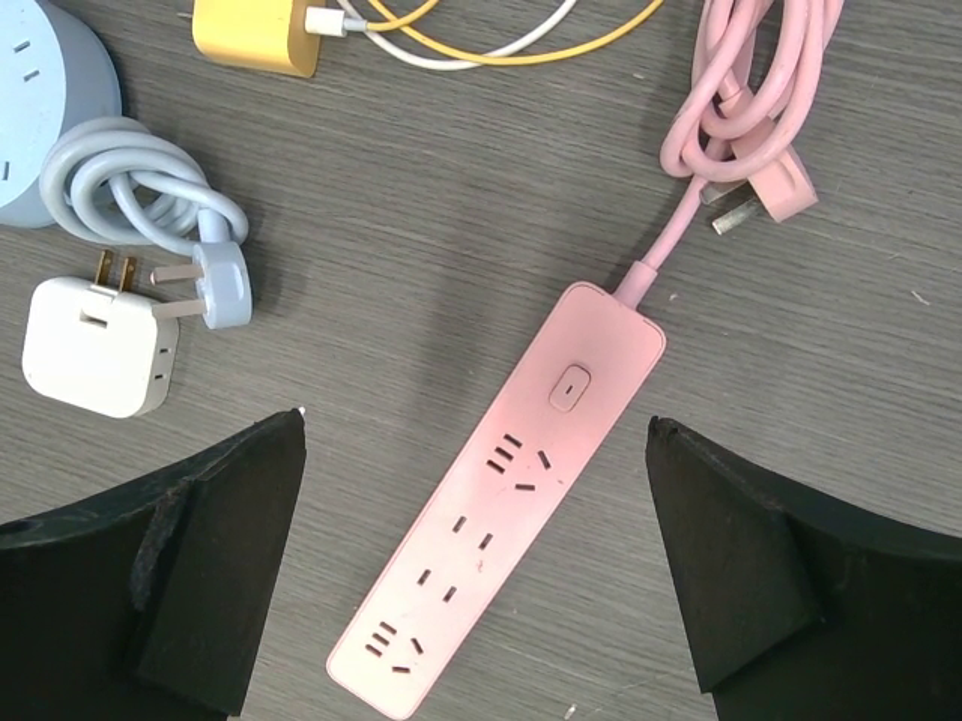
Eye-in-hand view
Q: Give the distance from the end effector fingertips to the white charger at [98, 346]. Report lengths in millimetres.
A: 208mm
Q: how much further does the gripper need to advance to be level with the yellow plug at [242, 33]
Report lengths in millimetres.
A: 164mm
Q: So is the yellow plug at [242, 33] left of the fingers, or right of them?
A: Left
